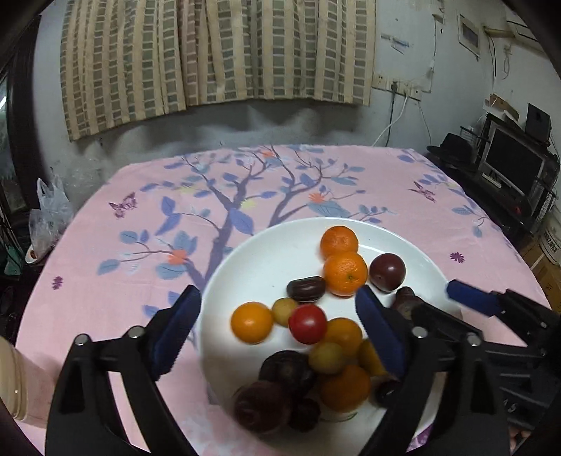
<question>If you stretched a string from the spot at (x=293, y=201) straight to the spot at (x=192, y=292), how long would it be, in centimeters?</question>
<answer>25.9cm.</answer>
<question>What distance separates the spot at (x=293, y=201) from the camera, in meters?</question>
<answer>0.335m.</answer>
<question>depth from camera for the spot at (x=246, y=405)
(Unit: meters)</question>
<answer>0.091m.</answer>
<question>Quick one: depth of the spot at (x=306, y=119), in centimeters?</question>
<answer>88.9cm.</answer>
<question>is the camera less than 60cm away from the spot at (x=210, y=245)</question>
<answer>Yes.</answer>
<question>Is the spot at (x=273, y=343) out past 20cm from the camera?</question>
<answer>No.</answer>
